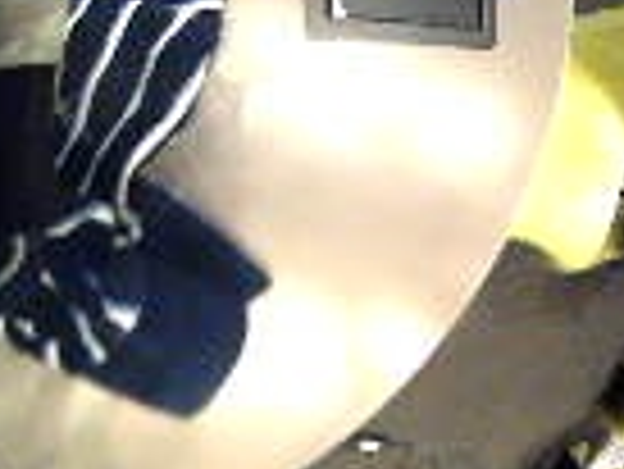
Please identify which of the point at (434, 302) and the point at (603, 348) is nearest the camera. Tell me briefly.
The point at (434, 302) is in front.
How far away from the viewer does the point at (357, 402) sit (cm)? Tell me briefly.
That's 26.4 centimeters.
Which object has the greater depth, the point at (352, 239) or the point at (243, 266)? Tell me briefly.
That would be the point at (352, 239).
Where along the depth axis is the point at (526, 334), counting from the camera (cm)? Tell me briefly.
Estimated at 134.4 centimeters.
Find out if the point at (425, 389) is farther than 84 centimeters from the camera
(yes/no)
yes
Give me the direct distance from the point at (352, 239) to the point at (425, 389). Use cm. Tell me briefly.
That's roughly 131.0 centimeters.
